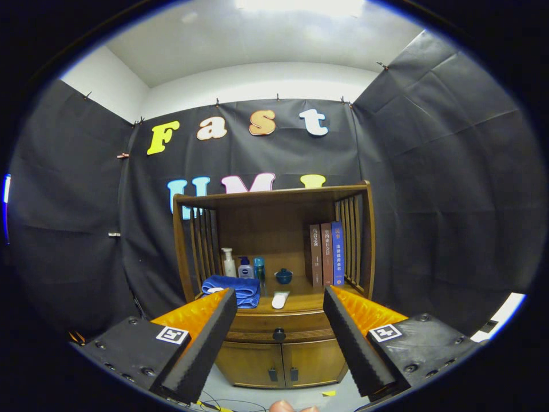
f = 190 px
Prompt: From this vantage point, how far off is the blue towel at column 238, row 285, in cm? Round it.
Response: 54

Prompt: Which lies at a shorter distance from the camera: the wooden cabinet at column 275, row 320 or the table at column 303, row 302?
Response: wooden cabinet

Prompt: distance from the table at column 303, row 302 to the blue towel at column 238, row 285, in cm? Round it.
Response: 22

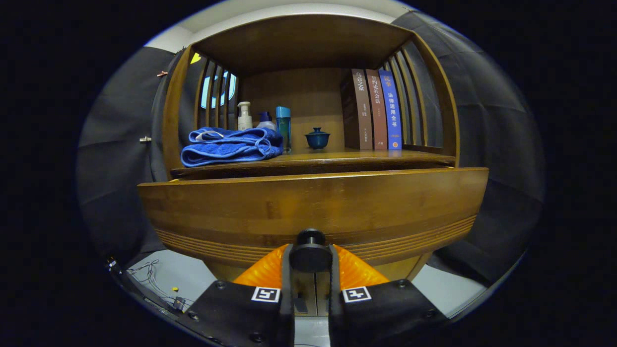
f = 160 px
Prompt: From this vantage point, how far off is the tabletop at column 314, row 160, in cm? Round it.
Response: 21

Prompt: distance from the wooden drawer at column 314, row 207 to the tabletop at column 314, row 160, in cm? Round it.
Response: 8

